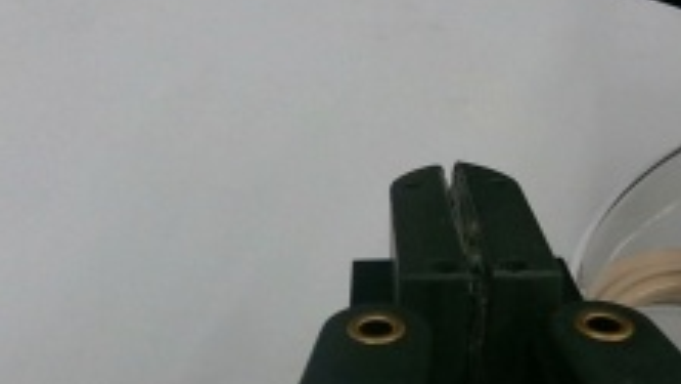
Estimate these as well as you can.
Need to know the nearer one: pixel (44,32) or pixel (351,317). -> pixel (351,317)
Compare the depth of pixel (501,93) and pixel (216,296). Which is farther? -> pixel (501,93)
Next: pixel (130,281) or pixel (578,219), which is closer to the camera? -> pixel (130,281)
